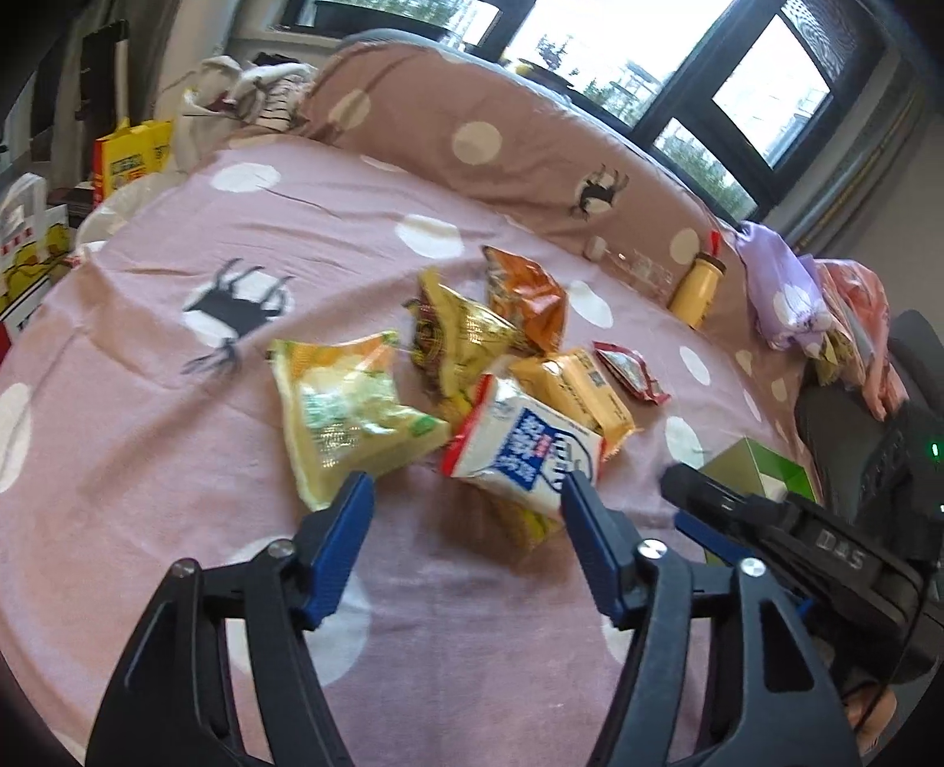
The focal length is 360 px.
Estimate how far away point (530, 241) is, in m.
0.430
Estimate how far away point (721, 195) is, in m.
1.100
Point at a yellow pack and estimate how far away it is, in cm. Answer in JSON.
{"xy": [579, 389], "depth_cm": 24.9}
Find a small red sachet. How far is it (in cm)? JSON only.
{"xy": [632, 371], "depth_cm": 32.6}
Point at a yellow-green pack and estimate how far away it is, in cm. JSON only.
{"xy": [348, 407], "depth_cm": 16.4}
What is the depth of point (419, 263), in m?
0.290
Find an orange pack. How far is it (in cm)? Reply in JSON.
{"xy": [525, 295], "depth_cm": 25.9}
